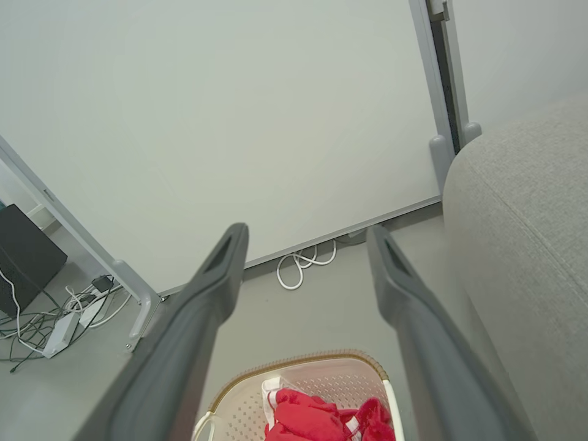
From where the picture was taken, the surface at x=96, y=359 is about 0.998 m away.
The distance of the surface at x=96, y=359 from the surface at x=109, y=56 is about 0.925 m.
Measured from the camera, the surface at x=109, y=56 is 0.618 m away.
The vector from the surface at x=532, y=129 to the surface at x=427, y=199 has a length of 0.436 m.
Between the surface at x=261, y=350 and the surface at x=532, y=129, the one closer to the camera is the surface at x=532, y=129.
The surface at x=394, y=262 and the surface at x=427, y=199 differ in depth, and the closer of them is the surface at x=394, y=262.
The camera is separated from the surface at x=15, y=389 by 1.063 m.
